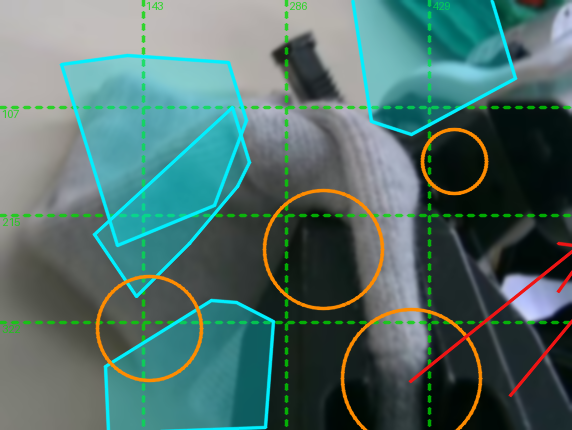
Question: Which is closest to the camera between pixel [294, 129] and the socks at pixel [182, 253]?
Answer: pixel [294, 129]

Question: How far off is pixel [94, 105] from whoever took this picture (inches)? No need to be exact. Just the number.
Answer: 6

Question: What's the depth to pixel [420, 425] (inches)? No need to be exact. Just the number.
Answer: 2

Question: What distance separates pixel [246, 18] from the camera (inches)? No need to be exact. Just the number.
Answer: 8

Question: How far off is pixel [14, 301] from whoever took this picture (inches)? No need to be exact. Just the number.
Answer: 5

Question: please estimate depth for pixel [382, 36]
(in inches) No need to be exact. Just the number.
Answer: 10

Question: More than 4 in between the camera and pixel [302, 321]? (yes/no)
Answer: no

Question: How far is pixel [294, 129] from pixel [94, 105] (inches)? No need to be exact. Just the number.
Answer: 3

